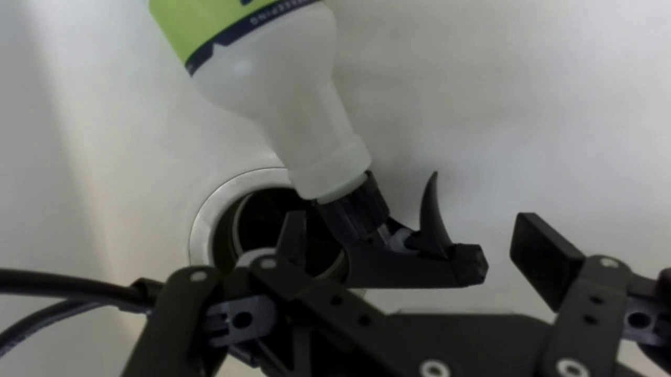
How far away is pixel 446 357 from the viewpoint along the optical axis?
73 millimetres

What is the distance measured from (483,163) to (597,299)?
13.4 centimetres

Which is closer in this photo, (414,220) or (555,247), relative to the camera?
(555,247)

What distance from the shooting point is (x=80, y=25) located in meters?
0.199

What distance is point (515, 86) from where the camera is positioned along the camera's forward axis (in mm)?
206

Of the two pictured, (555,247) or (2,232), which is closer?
(555,247)

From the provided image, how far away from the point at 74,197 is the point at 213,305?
175 millimetres

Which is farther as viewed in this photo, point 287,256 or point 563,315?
point 287,256

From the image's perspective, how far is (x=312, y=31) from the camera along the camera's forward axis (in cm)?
15.0

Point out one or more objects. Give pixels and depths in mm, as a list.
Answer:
- trigger spray bottle (299,100): 158 mm
- round drain (262,220): 243 mm

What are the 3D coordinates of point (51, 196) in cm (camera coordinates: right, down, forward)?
(-16.5, 0.3, 22.1)

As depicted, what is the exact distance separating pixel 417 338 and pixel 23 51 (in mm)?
226

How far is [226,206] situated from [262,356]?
0.132 meters

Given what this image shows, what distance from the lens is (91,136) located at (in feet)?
0.711

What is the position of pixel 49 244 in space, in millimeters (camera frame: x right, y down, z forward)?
(-170, 32, 227)

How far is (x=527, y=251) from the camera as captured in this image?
150 millimetres

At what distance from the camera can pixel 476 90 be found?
0.207m

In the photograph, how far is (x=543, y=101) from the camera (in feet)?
0.681
